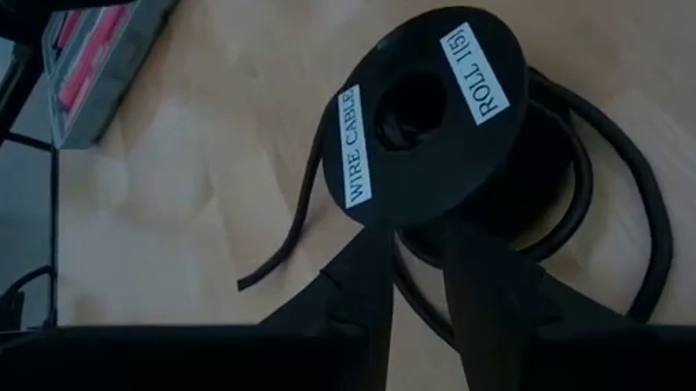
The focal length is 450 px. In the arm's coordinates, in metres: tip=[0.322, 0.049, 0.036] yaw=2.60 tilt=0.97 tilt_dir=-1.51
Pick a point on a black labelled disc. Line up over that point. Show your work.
Black labelled disc: pixel (511, 200)
Where the gripper would land: (429, 234)
Gap right in the picture: about 0.013 m
Gap up in the picture: about 0.011 m
Picture right, in the arm's axes = (cos(yaw), sin(yaw)) = (cos(2.60), sin(2.60)) = (-0.857, 0.516)
Picture up, in the arm's axes = (-sin(yaw), cos(yaw)) = (-0.516, -0.857)
Move = gap right * picture right + gap up * picture up = 0.013 * (-0.857, 0.516) + 0.011 * (-0.516, -0.857) = (-0.017, -0.003) m
Goal = tip + move = (0.322, 0.049) + (-0.017, -0.003) = (0.305, 0.046) m
Length of the move = sqrt((-0.017)^2 + (-0.003)^2) = 0.017 m
Already lined up (within 0.02 m)? 0.017 < 0.02, so yes
